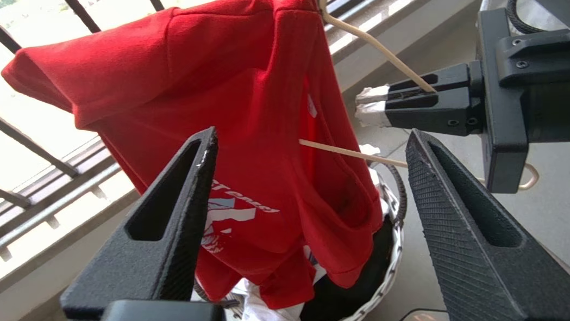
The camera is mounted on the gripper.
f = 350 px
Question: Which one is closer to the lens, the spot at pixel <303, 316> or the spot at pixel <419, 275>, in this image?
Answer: the spot at pixel <303, 316>

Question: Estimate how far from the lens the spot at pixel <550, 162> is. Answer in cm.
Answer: about 103.3 cm

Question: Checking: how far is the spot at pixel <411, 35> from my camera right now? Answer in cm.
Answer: about 117.1 cm

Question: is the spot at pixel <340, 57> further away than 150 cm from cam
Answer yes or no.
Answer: no

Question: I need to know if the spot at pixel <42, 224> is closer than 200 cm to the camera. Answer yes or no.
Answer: yes

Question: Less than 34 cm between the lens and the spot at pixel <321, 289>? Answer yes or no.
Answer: no

